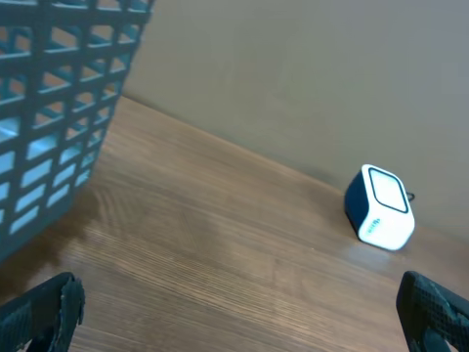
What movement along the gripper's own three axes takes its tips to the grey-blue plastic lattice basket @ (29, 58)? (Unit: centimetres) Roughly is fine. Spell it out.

ten centimetres to the left, six centimetres up, eight centimetres forward

